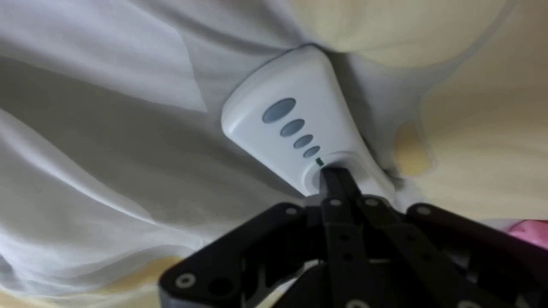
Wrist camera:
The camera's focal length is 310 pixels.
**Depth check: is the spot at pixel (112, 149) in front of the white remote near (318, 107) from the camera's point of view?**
no

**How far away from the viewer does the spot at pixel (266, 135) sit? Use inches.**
5.6 inches

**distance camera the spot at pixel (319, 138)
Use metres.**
0.149 metres

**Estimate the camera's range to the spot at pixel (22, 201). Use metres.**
0.133 metres

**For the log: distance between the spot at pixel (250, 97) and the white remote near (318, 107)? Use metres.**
0.029 metres

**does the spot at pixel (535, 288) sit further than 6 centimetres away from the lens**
yes

